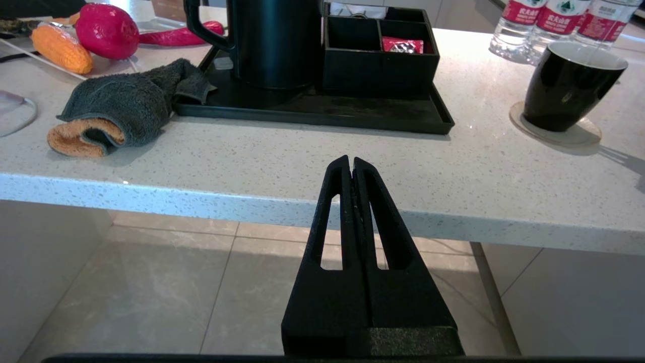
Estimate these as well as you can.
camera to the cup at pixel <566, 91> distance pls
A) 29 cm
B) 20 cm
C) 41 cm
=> C)
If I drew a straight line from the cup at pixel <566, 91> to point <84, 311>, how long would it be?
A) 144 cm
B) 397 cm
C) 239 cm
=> A)
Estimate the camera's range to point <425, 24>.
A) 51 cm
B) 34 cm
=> A)
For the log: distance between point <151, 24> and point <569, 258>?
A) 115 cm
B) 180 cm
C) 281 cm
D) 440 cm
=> A)
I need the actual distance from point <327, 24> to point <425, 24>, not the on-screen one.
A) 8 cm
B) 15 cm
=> B)
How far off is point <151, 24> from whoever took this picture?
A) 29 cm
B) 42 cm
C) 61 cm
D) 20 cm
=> C)
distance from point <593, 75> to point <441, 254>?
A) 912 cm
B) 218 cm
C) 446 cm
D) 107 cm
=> D)
